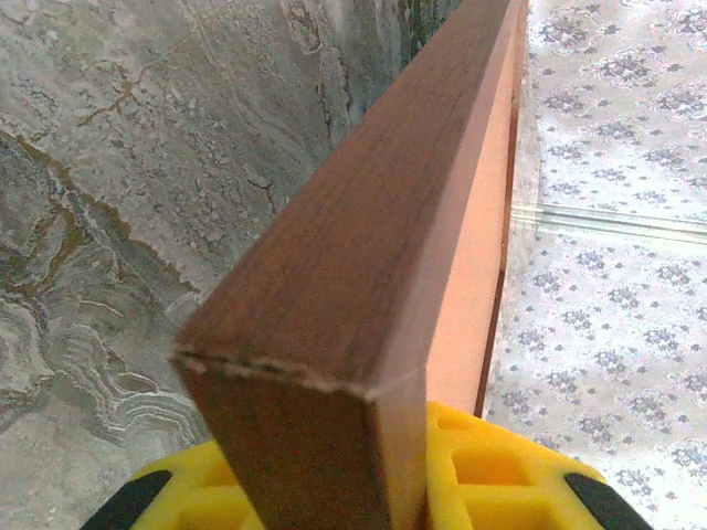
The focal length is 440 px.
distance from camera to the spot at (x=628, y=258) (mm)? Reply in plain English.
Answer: From the viewpoint of this photo, the spot at (x=628, y=258) is 769 millimetres away.
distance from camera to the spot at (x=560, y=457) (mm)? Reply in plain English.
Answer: From the viewpoint of this photo, the spot at (x=560, y=457) is 66 millimetres away.
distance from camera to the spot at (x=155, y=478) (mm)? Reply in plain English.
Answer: From the viewpoint of this photo, the spot at (x=155, y=478) is 61 millimetres away.
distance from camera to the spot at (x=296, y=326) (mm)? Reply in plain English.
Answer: From the viewpoint of this photo, the spot at (x=296, y=326) is 43 millimetres away.
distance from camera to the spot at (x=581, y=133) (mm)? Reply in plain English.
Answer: From the viewpoint of this photo, the spot at (x=581, y=133) is 605 millimetres away.
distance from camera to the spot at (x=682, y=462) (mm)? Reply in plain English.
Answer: From the viewpoint of this photo, the spot at (x=682, y=462) is 634 millimetres away.
